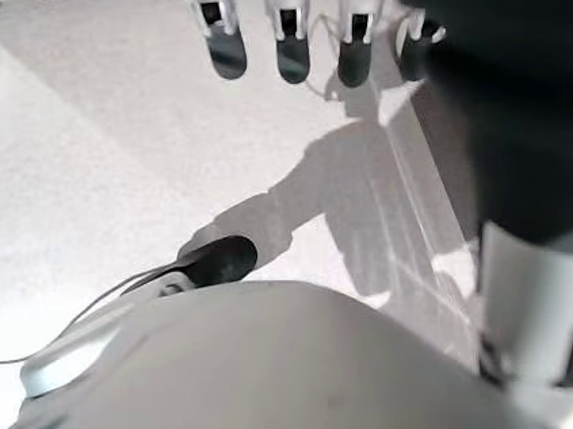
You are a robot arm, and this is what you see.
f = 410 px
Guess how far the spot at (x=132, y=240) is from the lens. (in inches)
25.7 inches
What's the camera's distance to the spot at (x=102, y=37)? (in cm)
70.4 centimetres
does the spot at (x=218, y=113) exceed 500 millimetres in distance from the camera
Yes
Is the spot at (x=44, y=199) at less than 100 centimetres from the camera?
Yes
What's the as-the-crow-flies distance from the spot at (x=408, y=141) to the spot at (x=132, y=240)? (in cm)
49.7 centimetres
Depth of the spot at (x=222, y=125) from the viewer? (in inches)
27.9 inches
